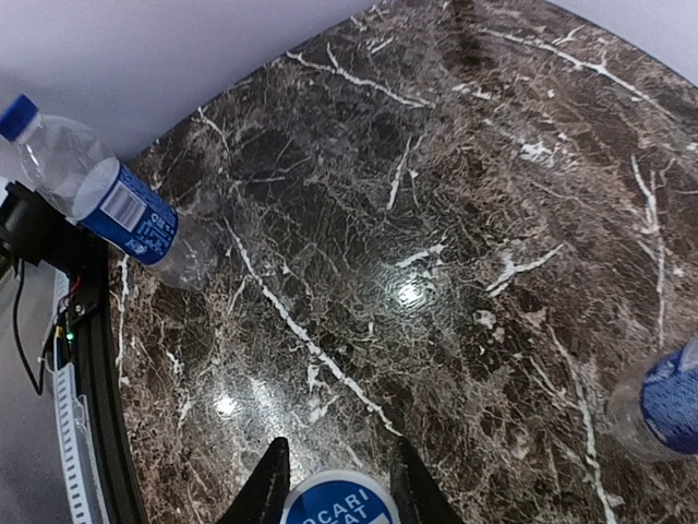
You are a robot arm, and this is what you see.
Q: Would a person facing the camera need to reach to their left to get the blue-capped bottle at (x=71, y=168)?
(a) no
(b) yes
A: a
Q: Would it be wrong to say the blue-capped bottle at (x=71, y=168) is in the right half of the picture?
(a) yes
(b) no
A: a
